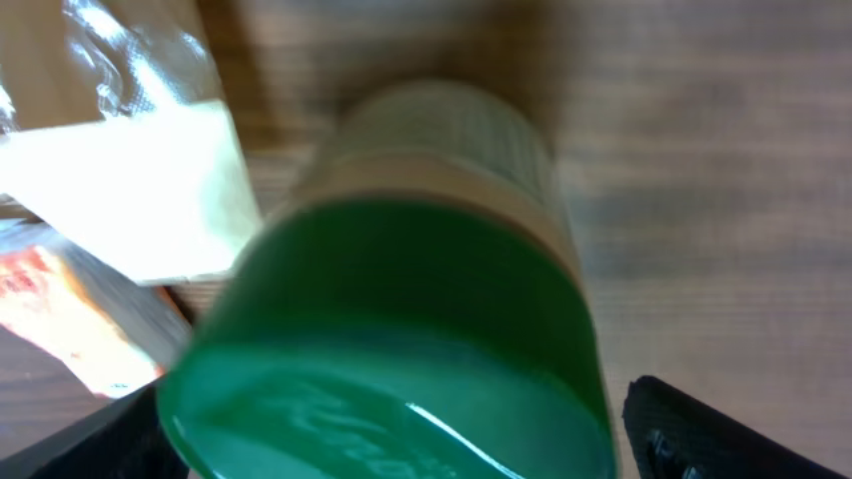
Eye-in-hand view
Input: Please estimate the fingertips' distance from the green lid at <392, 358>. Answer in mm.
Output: The separation between the fingertips and the green lid at <392, 358> measures 50 mm.
